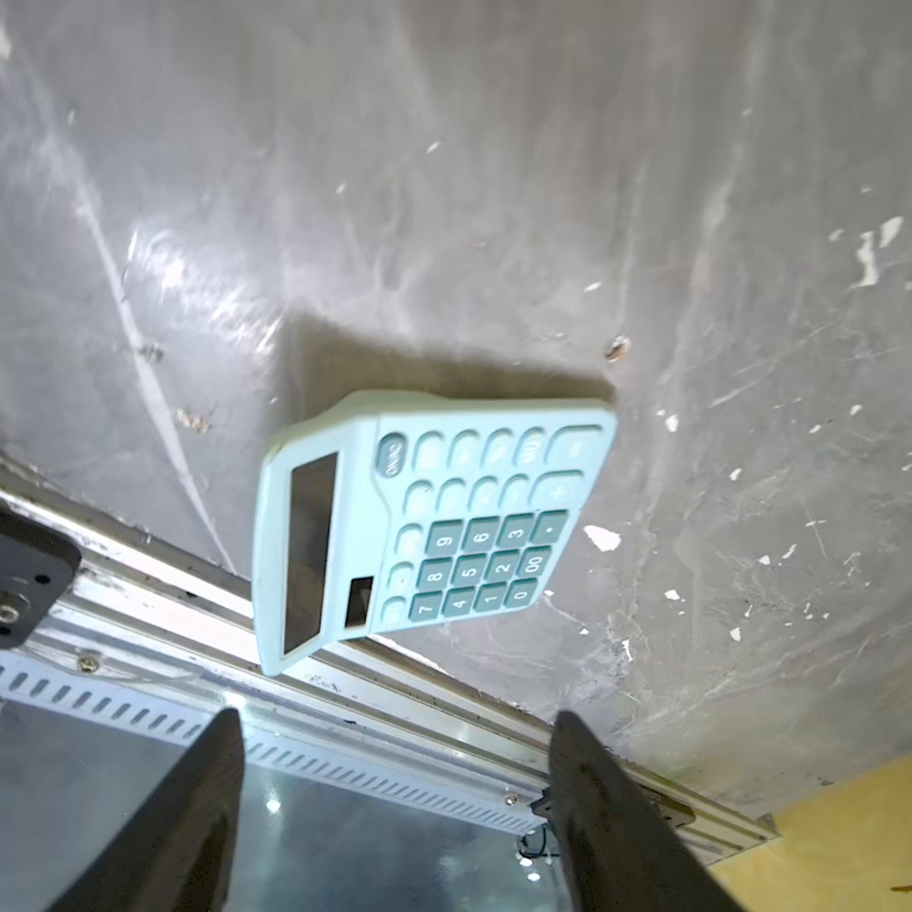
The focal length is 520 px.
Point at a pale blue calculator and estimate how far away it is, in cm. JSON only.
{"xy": [417, 497], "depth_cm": 19.9}
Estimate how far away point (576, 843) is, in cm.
8.2
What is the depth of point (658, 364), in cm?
21.0
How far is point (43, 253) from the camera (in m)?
0.159
